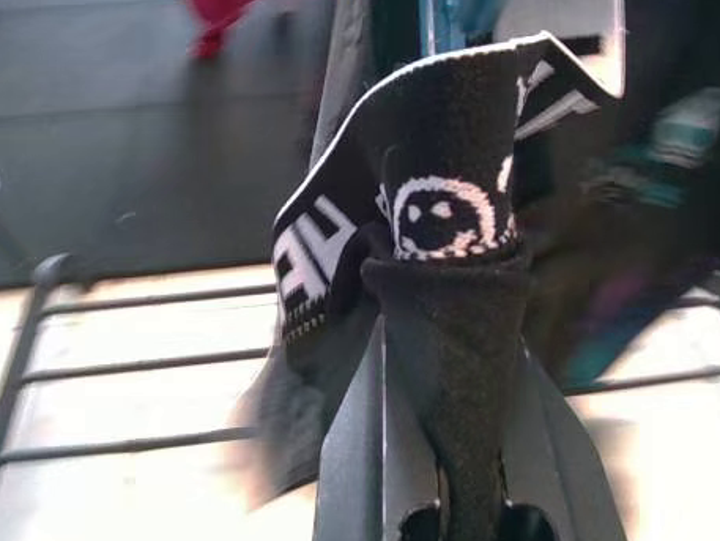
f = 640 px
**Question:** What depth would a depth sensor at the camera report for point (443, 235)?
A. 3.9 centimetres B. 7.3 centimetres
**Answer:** B. 7.3 centimetres

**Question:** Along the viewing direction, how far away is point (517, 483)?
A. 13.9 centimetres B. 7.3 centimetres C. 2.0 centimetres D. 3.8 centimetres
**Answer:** B. 7.3 centimetres

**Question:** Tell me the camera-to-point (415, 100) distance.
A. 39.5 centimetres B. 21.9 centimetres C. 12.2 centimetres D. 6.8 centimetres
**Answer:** D. 6.8 centimetres

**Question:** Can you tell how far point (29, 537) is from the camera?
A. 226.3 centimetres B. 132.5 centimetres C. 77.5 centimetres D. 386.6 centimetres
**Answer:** C. 77.5 centimetres

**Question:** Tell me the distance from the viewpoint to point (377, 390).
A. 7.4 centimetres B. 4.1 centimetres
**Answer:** A. 7.4 centimetres

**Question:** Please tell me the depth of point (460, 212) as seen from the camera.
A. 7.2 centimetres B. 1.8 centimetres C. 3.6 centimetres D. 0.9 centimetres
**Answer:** A. 7.2 centimetres

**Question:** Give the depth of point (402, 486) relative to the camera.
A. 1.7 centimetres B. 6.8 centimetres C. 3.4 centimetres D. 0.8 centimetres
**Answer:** B. 6.8 centimetres

